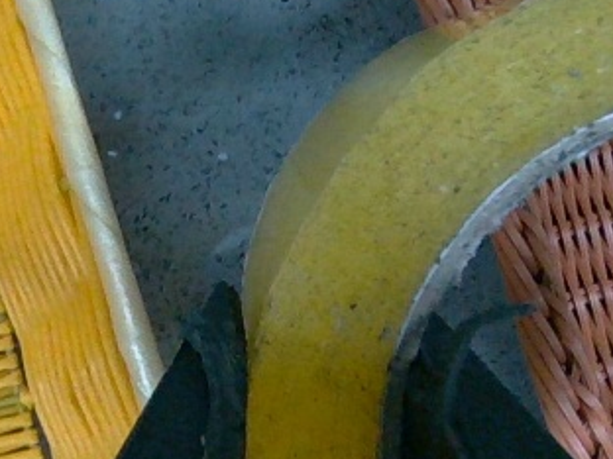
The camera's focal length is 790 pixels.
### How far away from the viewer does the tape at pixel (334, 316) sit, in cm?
8.5 centimeters

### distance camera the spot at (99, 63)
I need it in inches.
10.1 inches

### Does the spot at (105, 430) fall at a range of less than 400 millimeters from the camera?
yes

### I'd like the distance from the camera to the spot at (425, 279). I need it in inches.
3.4 inches

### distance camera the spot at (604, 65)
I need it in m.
0.084 meters

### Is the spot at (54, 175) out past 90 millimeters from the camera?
yes

